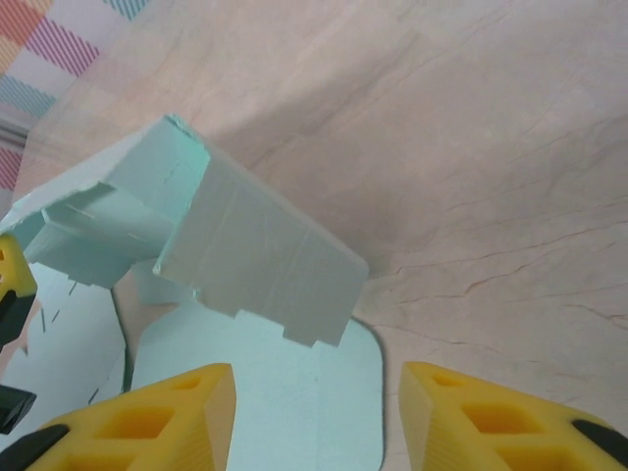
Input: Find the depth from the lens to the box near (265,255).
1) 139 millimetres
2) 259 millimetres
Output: 1
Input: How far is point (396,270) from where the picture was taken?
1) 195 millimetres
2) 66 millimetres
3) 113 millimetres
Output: 1
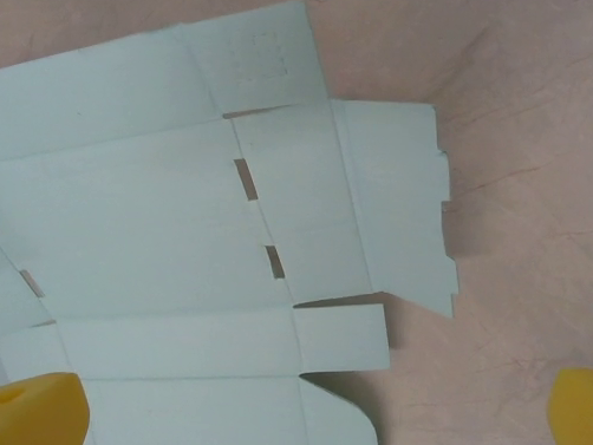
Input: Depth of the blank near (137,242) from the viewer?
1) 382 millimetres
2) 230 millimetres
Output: 2
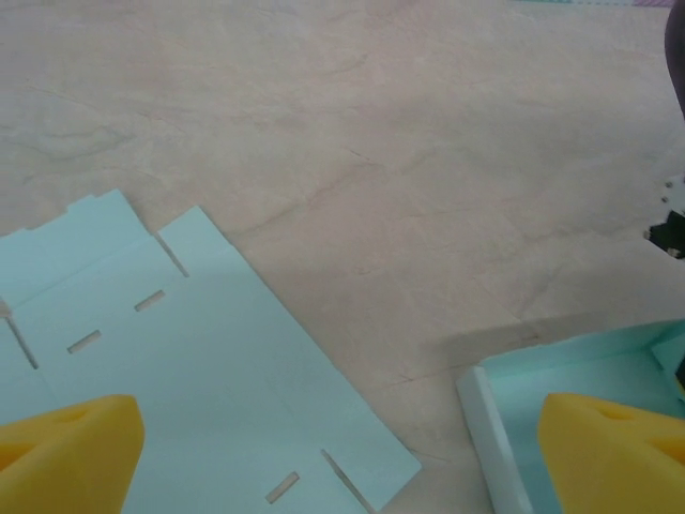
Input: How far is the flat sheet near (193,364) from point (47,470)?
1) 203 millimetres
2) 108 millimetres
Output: 1
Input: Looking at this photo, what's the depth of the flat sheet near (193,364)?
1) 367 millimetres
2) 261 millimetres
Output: 2
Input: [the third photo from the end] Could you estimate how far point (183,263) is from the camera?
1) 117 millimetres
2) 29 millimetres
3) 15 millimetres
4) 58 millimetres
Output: 1
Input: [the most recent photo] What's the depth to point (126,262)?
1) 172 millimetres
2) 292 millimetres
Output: 2
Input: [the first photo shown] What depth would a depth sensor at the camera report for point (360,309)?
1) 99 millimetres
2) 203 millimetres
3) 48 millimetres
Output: 2
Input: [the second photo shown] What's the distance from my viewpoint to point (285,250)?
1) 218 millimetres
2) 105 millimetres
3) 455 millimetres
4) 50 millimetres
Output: 1
